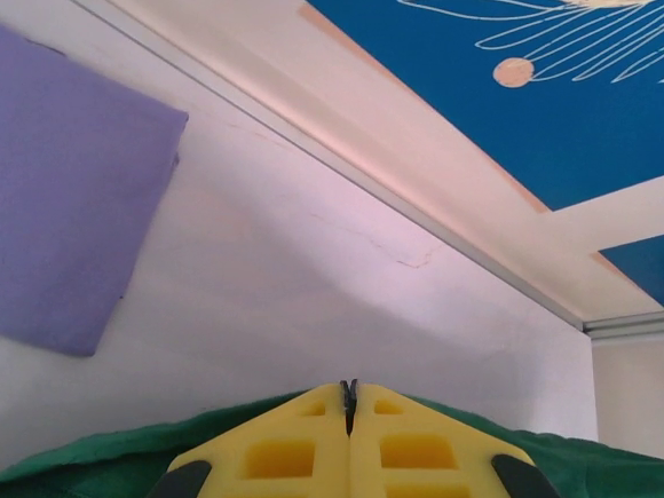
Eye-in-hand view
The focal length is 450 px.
Using depth, how far is point (226,221) from the purple shirt at (57,208)? Roughly is fine.
Answer:
Approximately 14 cm.
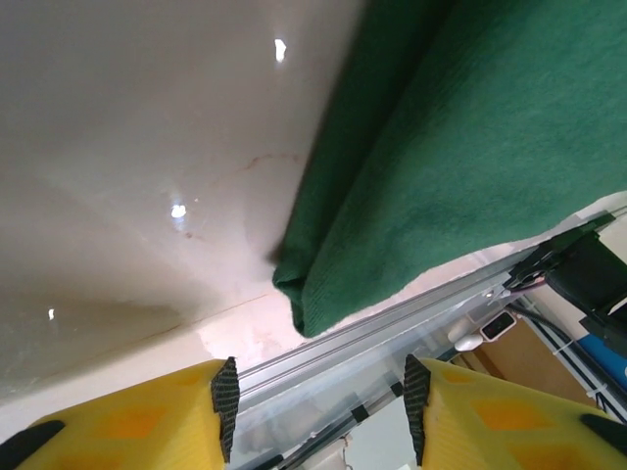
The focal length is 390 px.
Using depth, how far is the pale table at (147,147) from point (489,348)? Roughly is fine.
Answer:
Approximately 118 cm.
